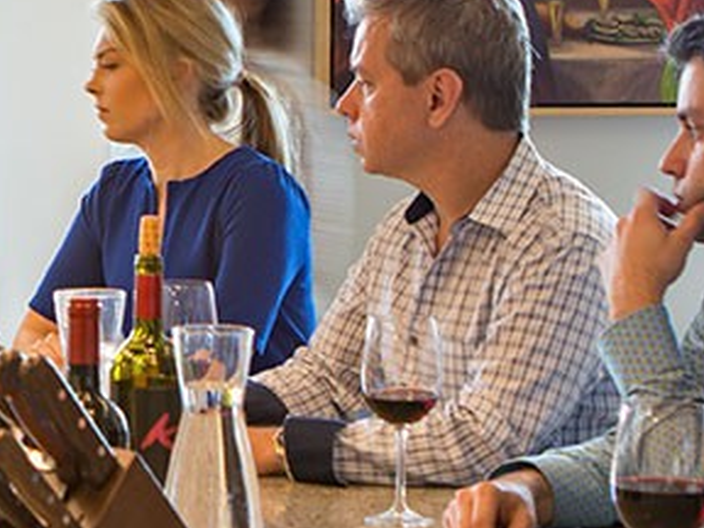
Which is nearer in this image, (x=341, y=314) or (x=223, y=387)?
(x=223, y=387)

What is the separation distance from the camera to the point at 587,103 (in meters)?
5.91

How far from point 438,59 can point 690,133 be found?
1.77 feet

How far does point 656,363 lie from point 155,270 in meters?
0.45

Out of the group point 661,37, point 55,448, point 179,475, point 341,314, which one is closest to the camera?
point 55,448

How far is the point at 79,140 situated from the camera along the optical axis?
23.4 ft

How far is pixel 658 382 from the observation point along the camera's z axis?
7.49 feet

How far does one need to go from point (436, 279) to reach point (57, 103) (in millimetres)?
4344

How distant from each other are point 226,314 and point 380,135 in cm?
86

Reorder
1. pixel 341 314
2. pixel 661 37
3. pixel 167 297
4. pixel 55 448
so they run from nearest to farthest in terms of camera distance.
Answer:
pixel 55 448 → pixel 167 297 → pixel 341 314 → pixel 661 37

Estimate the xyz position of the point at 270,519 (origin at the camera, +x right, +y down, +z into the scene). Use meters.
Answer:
(-0.08, 0.24, 2.36)

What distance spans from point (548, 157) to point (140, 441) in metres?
3.74

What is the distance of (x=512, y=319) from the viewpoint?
2720mm

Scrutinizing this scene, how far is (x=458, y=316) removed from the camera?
2.83 metres

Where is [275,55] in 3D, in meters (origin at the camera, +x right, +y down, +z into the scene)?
(-0.15, -0.41, 5.00)

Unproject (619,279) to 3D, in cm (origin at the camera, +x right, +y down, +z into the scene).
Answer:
(24, 1, 238)

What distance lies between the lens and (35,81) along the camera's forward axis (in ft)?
23.2

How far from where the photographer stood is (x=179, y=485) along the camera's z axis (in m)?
1.89

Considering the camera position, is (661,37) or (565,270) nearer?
(565,270)

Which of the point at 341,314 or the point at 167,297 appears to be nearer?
the point at 167,297

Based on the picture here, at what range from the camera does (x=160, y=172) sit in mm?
3887

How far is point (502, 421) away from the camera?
262 cm

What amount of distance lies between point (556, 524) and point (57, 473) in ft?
2.82
